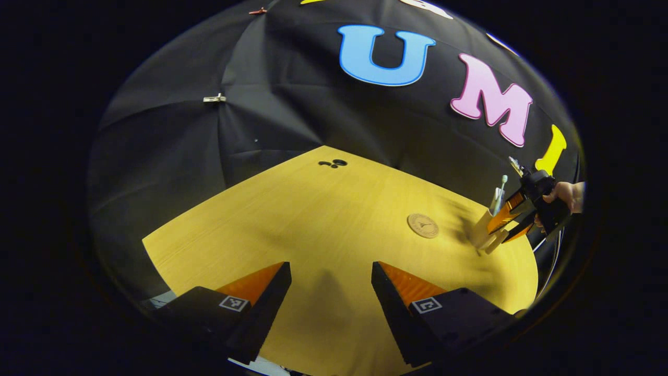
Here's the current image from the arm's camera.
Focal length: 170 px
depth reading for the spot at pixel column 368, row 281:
8.8 inches.
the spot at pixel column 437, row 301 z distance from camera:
2.5 inches.
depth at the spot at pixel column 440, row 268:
10.0 inches.
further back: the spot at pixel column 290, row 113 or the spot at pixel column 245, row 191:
The spot at pixel column 290, row 113.
